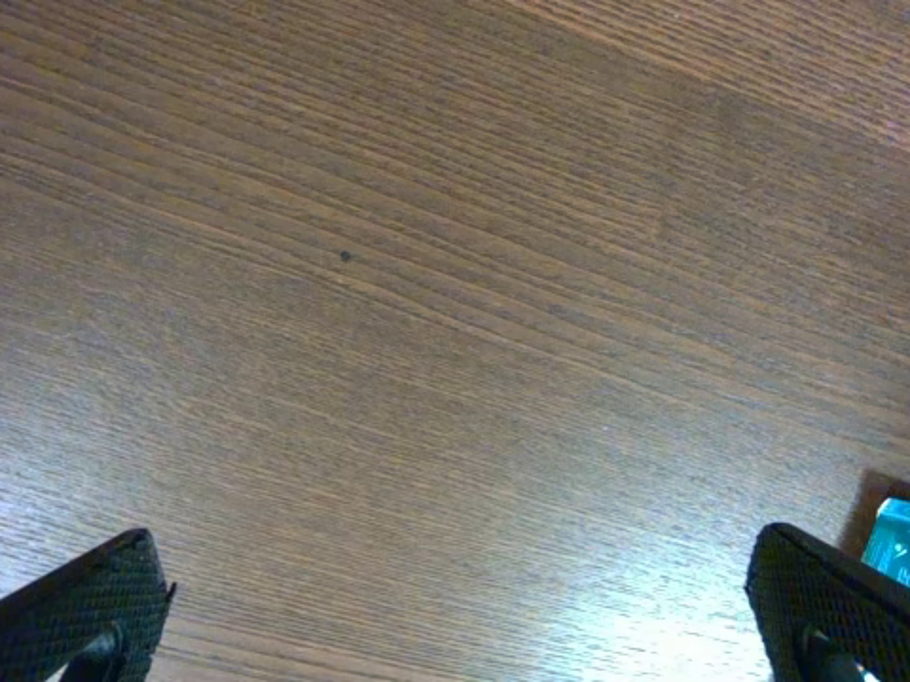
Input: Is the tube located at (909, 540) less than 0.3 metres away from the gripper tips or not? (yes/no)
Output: Yes
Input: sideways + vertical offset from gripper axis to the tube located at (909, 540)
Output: Right: 0.169 metres and down: 0.097 metres
